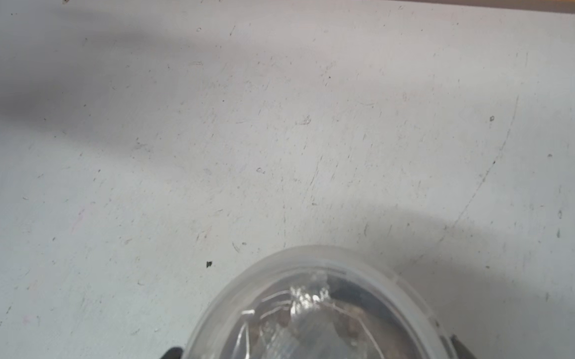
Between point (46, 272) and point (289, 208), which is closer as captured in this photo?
point (289, 208)

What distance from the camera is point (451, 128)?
0.165 meters

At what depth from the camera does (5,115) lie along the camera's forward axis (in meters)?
0.257

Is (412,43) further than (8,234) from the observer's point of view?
No

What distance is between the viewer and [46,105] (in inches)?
9.79

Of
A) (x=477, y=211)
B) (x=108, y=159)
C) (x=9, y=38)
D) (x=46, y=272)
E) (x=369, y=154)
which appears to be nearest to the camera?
(x=477, y=211)

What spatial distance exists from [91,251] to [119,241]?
18mm

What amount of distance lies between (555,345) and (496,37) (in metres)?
0.140

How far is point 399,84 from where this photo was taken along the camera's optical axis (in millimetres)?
182

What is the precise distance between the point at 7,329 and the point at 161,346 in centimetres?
9.7

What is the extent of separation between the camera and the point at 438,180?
0.157 m

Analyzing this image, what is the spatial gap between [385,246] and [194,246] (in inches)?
3.74

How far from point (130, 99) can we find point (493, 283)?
0.762 feet

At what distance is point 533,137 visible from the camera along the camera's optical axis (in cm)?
15.4

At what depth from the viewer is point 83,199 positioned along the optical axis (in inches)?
8.11

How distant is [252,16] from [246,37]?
0.018 metres

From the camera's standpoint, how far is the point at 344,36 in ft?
0.666

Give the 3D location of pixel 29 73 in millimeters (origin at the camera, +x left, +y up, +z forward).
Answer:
(213, 82, 270)

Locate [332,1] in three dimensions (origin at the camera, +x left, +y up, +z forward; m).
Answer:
(-0.030, 0.111, 0.217)

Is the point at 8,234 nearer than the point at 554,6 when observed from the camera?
No

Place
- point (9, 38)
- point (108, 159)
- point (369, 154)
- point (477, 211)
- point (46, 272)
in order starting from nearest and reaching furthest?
point (477, 211) → point (369, 154) → point (46, 272) → point (108, 159) → point (9, 38)

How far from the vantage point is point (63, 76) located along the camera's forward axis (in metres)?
0.257

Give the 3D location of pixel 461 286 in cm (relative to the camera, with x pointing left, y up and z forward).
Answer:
(-7.2, -4.1, 13.9)
